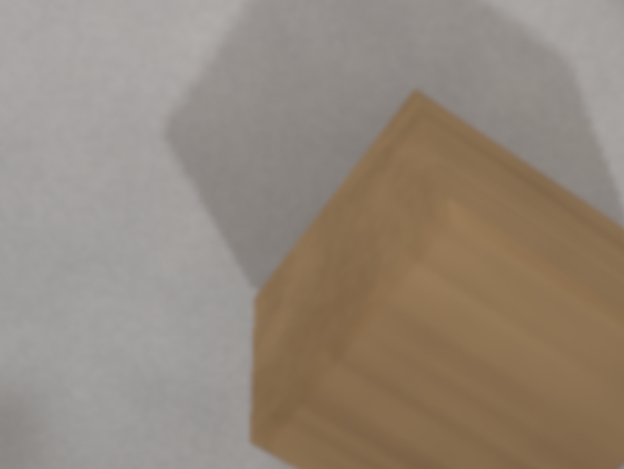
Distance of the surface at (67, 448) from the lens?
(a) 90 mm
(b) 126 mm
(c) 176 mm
b
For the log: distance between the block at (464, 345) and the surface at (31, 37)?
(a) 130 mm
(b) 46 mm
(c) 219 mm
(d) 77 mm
b
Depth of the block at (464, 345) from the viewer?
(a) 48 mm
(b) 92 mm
b
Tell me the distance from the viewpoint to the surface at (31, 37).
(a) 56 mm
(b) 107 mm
b
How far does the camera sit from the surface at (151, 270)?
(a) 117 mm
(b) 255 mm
a
